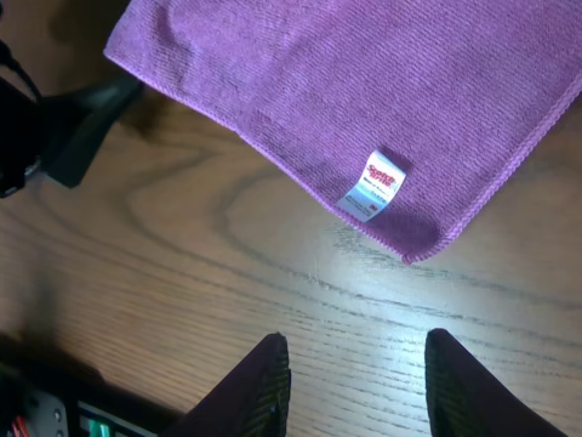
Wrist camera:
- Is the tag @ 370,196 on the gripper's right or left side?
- right
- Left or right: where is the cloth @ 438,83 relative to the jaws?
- right
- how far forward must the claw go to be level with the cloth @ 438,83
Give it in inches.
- 5.0 in
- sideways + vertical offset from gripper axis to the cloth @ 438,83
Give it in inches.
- right by 1.7 in, up by 2.0 in
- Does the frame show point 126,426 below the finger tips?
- yes
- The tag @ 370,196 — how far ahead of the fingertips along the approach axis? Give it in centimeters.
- 12.0 cm
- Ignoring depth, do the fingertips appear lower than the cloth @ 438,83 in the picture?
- yes
